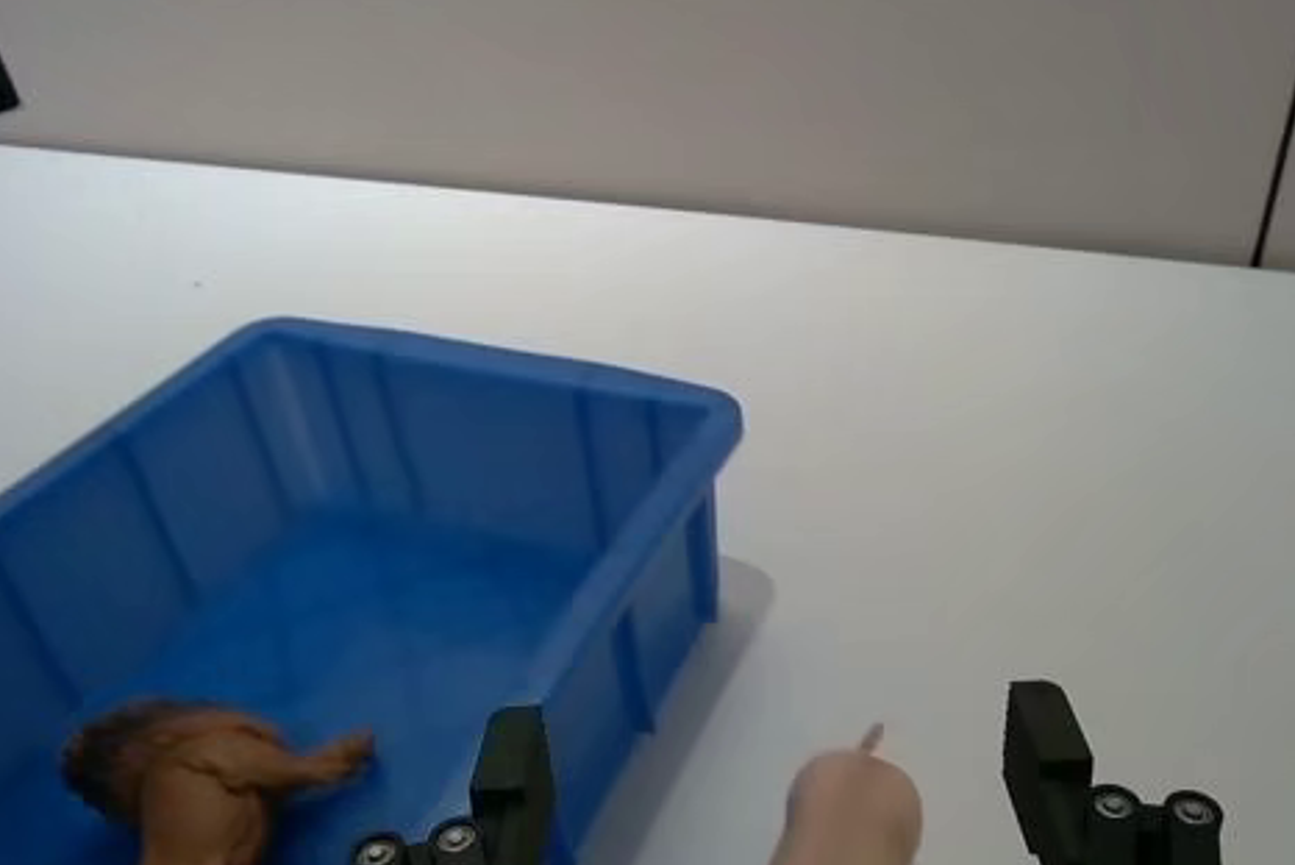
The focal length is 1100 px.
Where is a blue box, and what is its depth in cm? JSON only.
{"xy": [665, 429], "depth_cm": 32.6}
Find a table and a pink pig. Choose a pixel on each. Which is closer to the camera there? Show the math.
Table: pixel (1193, 477), depth: about 39.7 cm
Pink pig: pixel (835, 858), depth: about 22.1 cm
Compare the depths: 22.1 < 39.7
Answer: pink pig
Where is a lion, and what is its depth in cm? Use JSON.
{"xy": [212, 835], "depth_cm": 24.9}
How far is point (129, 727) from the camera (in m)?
0.268
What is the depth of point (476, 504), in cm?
37.5
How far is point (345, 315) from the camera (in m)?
0.515
